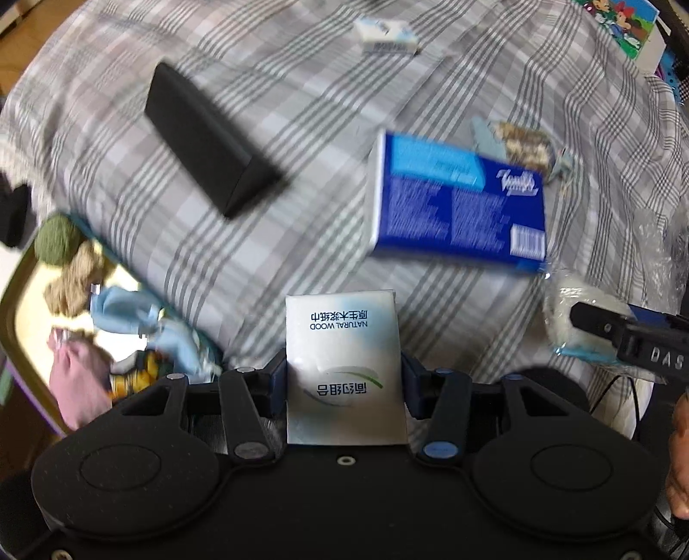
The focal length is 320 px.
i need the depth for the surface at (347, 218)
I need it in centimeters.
27.3 cm

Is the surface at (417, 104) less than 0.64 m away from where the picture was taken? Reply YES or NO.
YES

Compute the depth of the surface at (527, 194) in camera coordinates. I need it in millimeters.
235 mm

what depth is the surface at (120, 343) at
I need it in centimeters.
28.2 cm

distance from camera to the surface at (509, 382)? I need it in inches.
3.4 in

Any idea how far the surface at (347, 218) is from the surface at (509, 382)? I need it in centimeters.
21.1 cm

